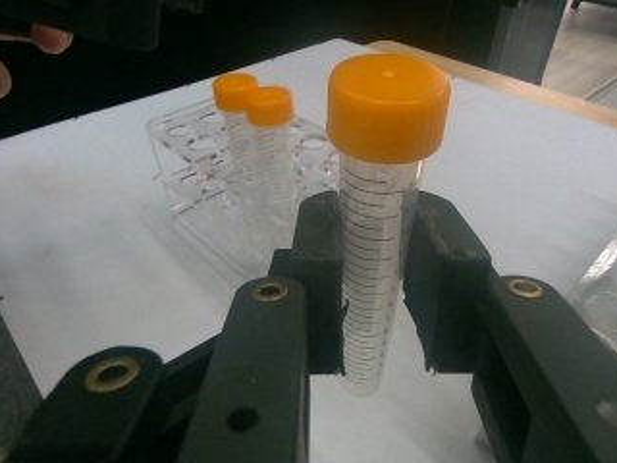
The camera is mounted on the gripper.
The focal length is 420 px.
Query: Estimate the real-world distance between the point at column 193, row 298 and the point at column 332, row 26.
Result: About 1117 mm
Query: Please estimate how far the point at column 610, row 184 lies from the point at column 365, row 282.
Result: About 341 mm
Query: Which one is closer up, the point at column 197, row 168 or the point at column 365, row 282?
Result: The point at column 365, row 282
Query: What is the depth value of the point at column 332, row 26?
Result: About 1178 mm
Query: How far from the camera would you say the point at column 193, row 298 is?
Result: About 259 mm
Query: Please report the distance between the lens and the point at column 529, row 170.
Result: About 346 mm
